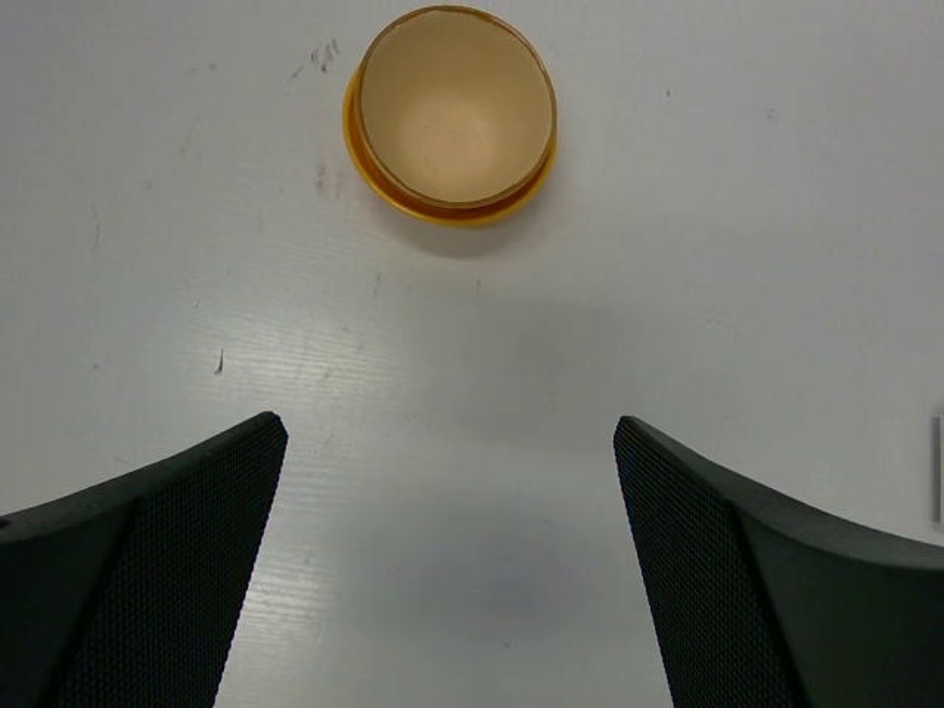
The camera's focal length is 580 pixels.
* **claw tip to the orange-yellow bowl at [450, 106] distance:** 27.6 centimetres
